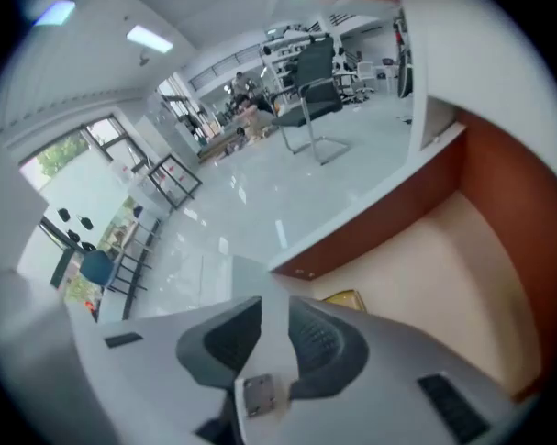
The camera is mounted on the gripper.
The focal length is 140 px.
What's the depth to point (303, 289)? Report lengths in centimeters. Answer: Point (303, 289) is at a depth of 22.0 centimeters.
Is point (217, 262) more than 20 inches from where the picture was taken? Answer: yes
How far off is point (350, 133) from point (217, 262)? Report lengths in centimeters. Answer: Measured point to point, point (217, 262) and point (350, 133) are 193.5 centimeters apart.
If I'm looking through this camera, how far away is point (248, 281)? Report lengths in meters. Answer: The camera sees point (248, 281) at a depth of 0.158 meters.
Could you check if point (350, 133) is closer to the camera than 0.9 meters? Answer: no
